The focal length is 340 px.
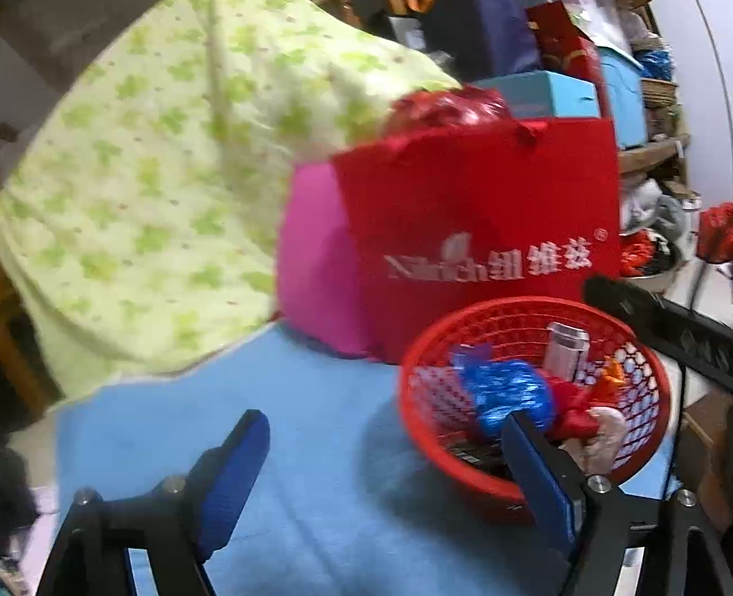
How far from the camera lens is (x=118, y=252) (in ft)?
2.862

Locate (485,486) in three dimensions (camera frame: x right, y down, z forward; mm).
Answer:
(77, 122, 189)

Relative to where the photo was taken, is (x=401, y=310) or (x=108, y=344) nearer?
(x=401, y=310)

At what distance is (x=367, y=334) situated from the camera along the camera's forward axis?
0.586 m

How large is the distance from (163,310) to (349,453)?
77.9 cm

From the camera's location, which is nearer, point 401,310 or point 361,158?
point 361,158

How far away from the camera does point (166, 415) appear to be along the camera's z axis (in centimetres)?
60.8

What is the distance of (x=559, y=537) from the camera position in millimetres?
58

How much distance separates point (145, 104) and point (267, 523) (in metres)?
1.223

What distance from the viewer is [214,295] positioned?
0.957 metres

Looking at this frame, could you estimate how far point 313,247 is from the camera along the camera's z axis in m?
0.613

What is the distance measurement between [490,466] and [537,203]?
271mm

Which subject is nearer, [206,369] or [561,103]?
[561,103]

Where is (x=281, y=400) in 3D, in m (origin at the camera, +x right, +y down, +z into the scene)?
(-0.149, 0.175, 0.559)

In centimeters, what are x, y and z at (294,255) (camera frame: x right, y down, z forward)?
(-14.5, -8.5, 67.1)

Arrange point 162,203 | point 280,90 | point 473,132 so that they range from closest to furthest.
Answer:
point 473,132
point 280,90
point 162,203

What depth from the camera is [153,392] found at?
677 mm

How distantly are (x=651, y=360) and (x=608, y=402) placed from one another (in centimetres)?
6.0

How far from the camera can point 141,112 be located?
0.830m

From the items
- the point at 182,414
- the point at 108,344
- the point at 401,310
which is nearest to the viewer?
the point at 401,310

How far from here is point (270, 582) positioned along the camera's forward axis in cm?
25.8

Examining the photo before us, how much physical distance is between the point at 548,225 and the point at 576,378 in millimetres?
176

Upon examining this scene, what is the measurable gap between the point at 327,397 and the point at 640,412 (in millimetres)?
447
